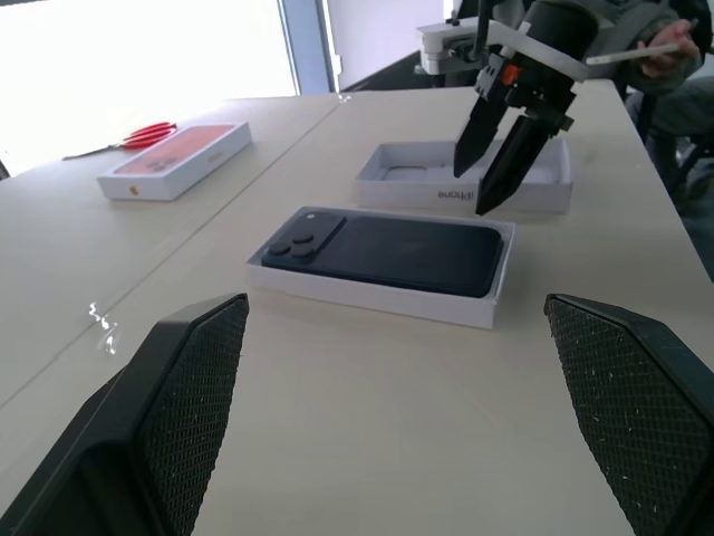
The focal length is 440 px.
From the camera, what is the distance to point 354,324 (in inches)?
10.77

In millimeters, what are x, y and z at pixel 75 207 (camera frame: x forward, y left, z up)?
(485, 314, 71)

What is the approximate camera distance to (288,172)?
0.486m

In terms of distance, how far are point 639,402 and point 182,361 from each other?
74 millimetres

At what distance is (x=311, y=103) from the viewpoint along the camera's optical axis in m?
0.707

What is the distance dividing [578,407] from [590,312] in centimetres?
2.0

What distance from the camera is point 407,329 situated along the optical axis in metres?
0.262

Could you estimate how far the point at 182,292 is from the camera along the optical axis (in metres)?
0.325

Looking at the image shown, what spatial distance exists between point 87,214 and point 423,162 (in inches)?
14.08

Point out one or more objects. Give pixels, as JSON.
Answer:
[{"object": "phone", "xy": [386, 247]}]

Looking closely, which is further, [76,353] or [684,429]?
[76,353]

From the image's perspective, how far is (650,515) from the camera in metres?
0.067

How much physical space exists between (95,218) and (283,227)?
0.242m

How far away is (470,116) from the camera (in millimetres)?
324

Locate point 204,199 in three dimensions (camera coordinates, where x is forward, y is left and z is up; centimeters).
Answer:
(45.7, 15.8, 7.4)

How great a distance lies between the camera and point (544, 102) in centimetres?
27.5
